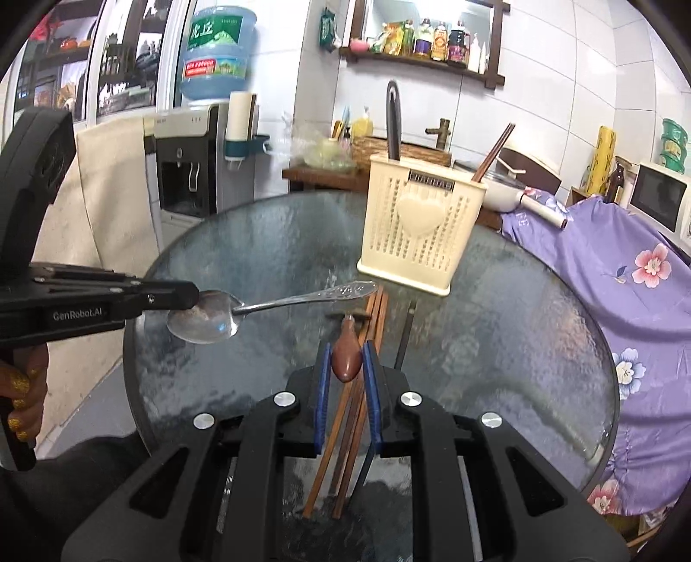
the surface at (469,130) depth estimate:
101.4 cm.
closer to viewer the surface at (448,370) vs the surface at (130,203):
The surface at (448,370).
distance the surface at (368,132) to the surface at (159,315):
119.0 cm.
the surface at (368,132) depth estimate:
112.5 cm.
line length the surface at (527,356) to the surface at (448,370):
12.2 cm.
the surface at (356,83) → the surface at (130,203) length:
115.0 cm.
